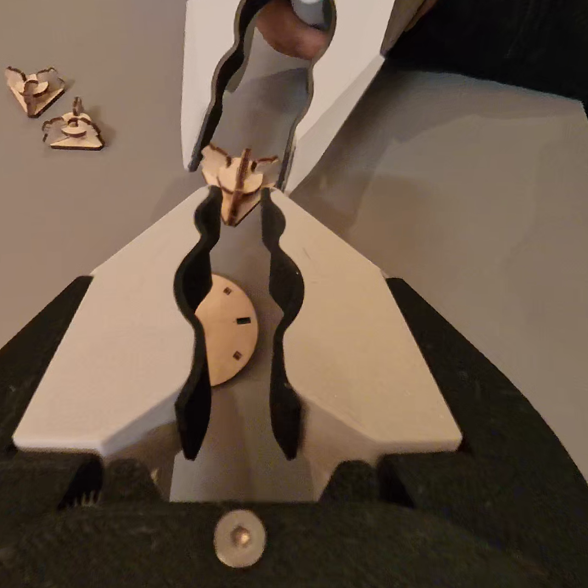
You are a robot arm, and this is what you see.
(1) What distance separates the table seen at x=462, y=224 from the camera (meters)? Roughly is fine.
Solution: Approx. 0.26 meters
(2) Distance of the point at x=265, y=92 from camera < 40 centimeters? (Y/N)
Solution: Y
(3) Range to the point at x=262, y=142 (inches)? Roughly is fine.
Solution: Approx. 10 inches
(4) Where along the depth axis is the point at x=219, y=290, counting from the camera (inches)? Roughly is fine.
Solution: Approx. 8 inches
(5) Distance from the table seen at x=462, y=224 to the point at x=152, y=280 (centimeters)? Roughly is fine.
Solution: Approx. 21 centimeters
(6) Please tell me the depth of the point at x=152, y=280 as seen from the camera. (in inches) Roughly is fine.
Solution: Approx. 4 inches
